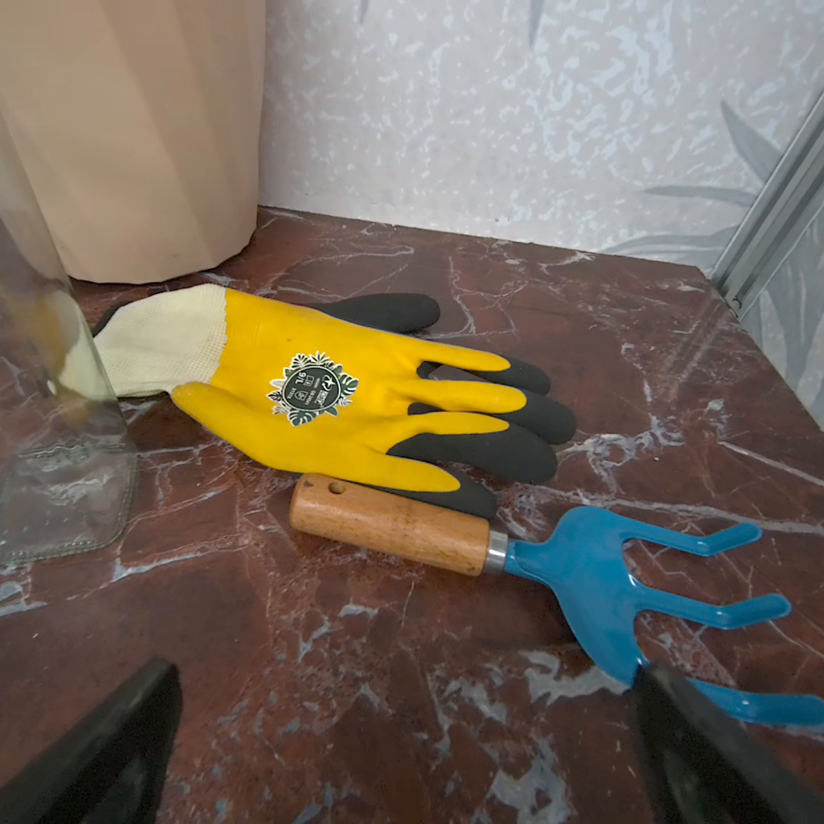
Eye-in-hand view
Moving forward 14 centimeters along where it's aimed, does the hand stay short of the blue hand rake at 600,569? No
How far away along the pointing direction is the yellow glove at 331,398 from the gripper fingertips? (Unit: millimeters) 145 millimeters
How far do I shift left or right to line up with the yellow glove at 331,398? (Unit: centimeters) Left by 3.7 centimeters
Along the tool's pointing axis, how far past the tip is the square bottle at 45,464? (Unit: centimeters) 7.3 centimeters
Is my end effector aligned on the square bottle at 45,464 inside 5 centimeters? No
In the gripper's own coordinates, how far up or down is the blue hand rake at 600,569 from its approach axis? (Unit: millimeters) Down by 52 millimeters
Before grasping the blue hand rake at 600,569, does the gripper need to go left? No
